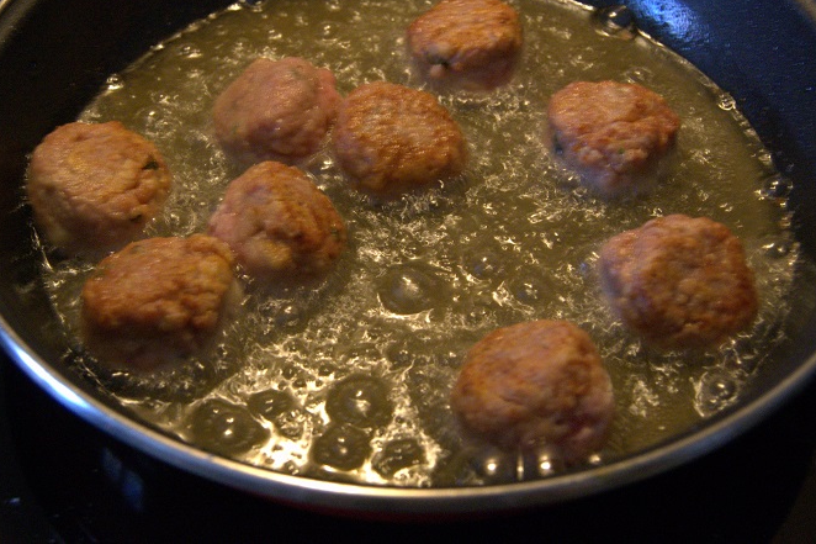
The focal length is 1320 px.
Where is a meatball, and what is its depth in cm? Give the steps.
Position in the image: (536, 390)
Edge pixels: (459, 374), (614, 406)
Apparent span = sqrt((614 - 459)^2 + (406 - 374)^2) = 158 px
Real span ≈ 4.2 cm
Depth = focal length * real span / apparent span = 1320 * 4.2 / 158 = 35.1 cm
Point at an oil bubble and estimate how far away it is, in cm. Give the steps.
Position in the image: (226, 427)
Edge pixels: (191, 417), (265, 439)
Apparent span = sqrt((265 - 191)^2 + (439 - 417)^2) = 77 px
Real span ≈ 2.1 cm
Depth = focal length * real span / apparent span = 1320 * 2.1 / 77 = 36.0 cm
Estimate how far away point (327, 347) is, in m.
0.377
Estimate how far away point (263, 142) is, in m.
0.411
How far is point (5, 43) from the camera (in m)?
0.401
